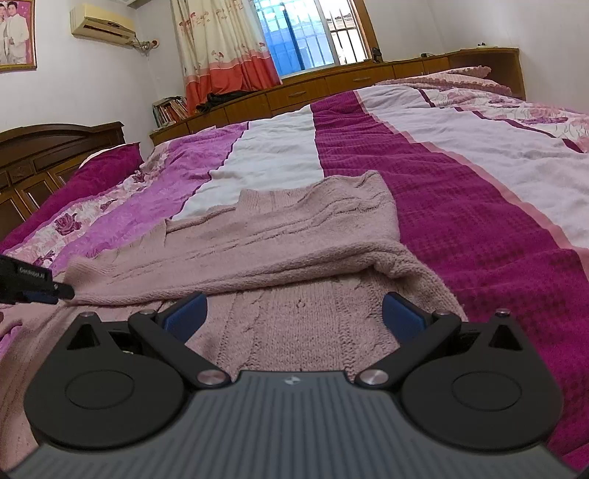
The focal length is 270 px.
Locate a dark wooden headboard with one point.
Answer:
(44,155)

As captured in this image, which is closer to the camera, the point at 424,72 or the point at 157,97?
the point at 424,72

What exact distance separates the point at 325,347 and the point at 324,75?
2476 mm

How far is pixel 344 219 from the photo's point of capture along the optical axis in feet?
0.783

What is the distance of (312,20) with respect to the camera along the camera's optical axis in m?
2.378

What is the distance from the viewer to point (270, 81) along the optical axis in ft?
7.835

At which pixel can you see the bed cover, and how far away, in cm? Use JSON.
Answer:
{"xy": [460, 221], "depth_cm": 20.0}

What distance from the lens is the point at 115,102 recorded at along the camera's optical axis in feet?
6.080

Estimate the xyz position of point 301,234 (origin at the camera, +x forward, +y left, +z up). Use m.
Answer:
(0.245, -0.007, -0.004)

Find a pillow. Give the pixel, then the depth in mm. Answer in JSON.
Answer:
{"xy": [471, 74], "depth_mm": 823}

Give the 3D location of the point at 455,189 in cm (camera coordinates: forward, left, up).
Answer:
(24.7, -16.7, 4.2)

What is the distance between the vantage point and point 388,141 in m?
0.506

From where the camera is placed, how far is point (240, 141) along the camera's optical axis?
937 millimetres

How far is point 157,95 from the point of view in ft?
8.278

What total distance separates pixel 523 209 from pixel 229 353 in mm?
256

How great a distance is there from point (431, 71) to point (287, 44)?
5.000 feet

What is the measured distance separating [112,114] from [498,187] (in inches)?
100.14

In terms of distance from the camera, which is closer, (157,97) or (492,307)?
(492,307)

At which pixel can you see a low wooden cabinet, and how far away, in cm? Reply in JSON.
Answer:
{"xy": [331, 85], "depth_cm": 217.3}

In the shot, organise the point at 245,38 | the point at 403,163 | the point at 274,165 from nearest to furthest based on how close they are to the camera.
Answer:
the point at 403,163 < the point at 274,165 < the point at 245,38

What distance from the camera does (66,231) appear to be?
717mm
